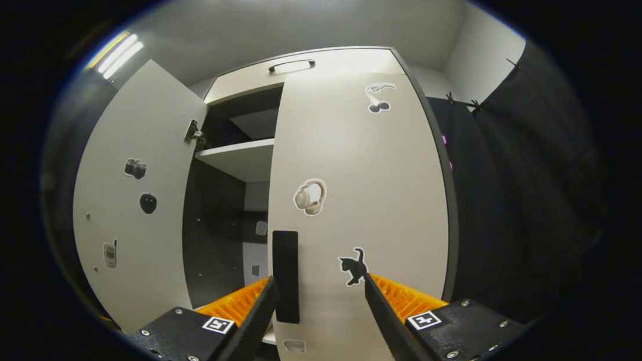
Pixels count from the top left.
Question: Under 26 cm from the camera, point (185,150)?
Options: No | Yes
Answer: No

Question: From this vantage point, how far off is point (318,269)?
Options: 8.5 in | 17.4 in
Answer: 8.5 in

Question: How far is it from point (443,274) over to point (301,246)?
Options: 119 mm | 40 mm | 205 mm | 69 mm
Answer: 205 mm

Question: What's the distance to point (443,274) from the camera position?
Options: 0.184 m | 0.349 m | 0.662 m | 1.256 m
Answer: 0.184 m

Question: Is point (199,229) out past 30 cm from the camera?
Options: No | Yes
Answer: Yes

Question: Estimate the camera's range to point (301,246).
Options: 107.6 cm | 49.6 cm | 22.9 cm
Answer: 22.9 cm

